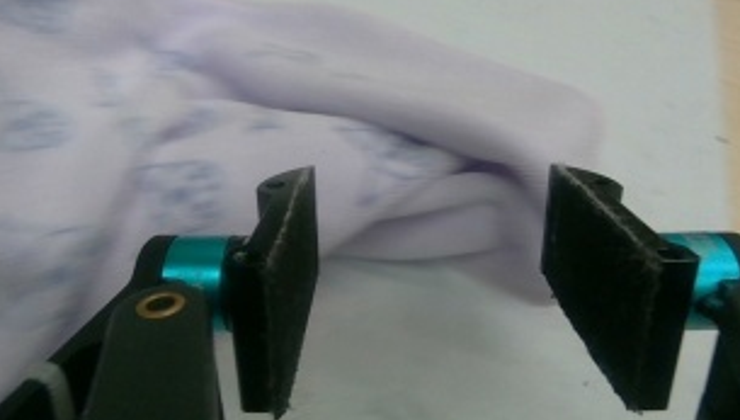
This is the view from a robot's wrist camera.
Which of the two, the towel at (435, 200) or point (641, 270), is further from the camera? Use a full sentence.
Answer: Looking at the towel at (435, 200) and point (641, 270), the one further back is the towel at (435, 200).
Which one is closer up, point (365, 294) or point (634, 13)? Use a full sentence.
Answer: Checking point (365, 294) against point (634, 13), the one with less depth is point (365, 294).
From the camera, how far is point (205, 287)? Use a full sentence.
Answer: Relative to the camera, point (205, 287) sits at a depth of 3.0 inches.
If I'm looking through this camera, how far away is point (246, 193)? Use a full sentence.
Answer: Point (246, 193) is at a depth of 6.3 inches.
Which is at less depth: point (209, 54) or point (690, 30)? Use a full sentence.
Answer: Between point (209, 54) and point (690, 30), the lens is nearest to point (209, 54).
